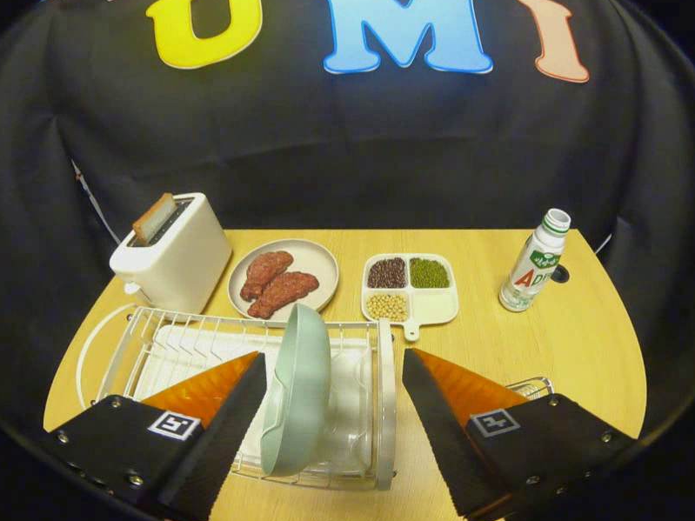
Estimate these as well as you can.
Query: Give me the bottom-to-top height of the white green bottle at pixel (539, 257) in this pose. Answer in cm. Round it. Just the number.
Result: 20
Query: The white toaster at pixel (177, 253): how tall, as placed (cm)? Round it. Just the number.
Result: 17
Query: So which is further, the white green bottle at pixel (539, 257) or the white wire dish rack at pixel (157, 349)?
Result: white wire dish rack
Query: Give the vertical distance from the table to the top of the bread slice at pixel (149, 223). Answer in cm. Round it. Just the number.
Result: 19
